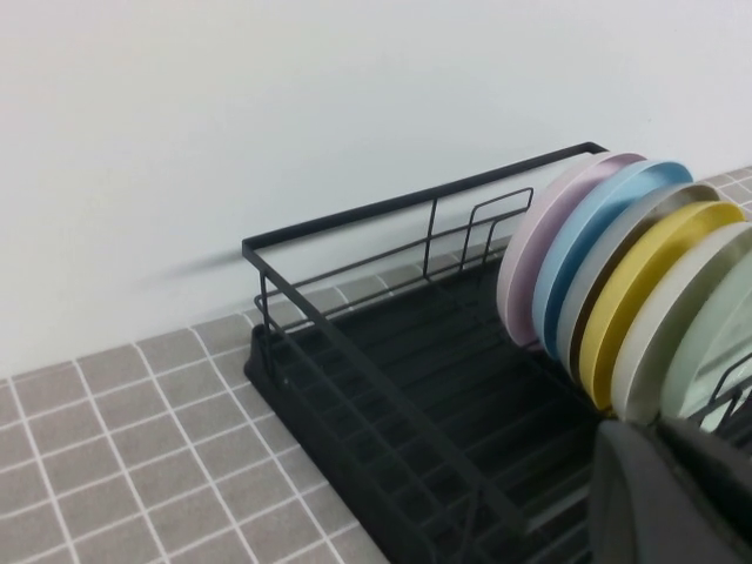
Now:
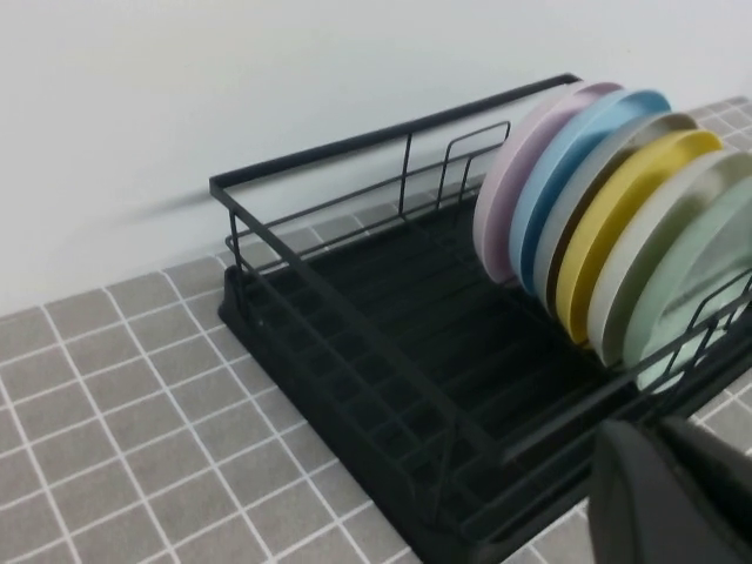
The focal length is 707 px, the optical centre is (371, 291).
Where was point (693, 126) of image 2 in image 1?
[715, 197]
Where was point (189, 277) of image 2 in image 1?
[217, 334]
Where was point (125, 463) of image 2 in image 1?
[147, 520]
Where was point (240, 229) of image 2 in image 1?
[269, 289]
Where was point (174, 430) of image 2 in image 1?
[197, 487]
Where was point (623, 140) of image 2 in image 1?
[646, 209]
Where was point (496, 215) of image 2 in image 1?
[519, 280]
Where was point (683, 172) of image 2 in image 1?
[706, 242]
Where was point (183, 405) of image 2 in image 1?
[207, 463]
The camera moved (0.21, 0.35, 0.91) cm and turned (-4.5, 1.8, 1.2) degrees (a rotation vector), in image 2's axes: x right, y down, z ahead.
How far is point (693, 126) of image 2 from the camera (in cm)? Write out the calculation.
Same point in image 1: (715, 197)
Lens distortion: small
With the camera's turn undone = (715, 197) rotated by (4.5, -1.8, -1.2) degrees = (690, 135)
Shift in y = 135 − 126 = 9 px, too small to triangulate
Estimated depth ≈ 52.5 cm
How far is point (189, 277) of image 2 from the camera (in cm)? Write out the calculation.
Same point in image 1: (217, 334)
Lens distortion: small
With the camera's turn undone = (217, 334) rotated by (4.5, -1.8, -1.2) degrees = (194, 282)
Shift in x = 194 − 189 = 5 px, too small to triangulate
Estimated depth ≈ 61.8 cm
